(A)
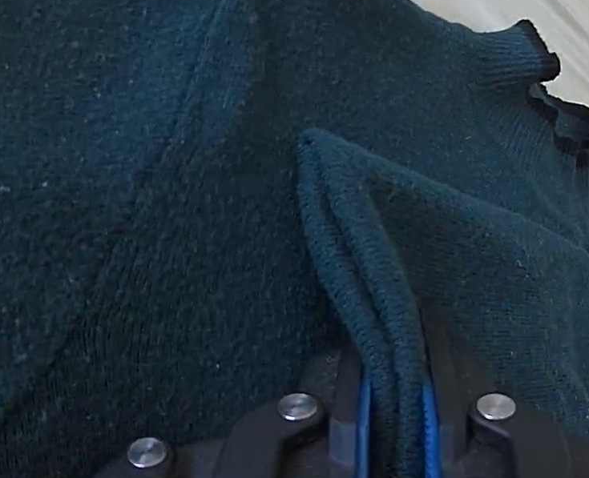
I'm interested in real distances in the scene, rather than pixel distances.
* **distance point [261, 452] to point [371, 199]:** 6.9 centimeters.
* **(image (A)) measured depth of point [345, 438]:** 7.7 centimeters.
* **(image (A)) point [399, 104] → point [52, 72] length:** 10.8 centimeters.
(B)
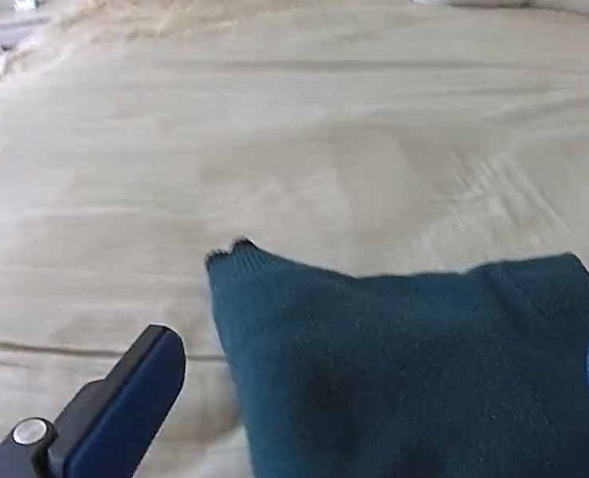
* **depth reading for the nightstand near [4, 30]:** 151.8 centimeters.
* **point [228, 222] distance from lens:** 40.6 centimeters.
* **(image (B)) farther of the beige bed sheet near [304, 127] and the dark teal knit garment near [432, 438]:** The beige bed sheet.
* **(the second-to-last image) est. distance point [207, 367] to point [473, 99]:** 14.7 centimeters.
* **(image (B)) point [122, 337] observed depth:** 30.2 centimeters.
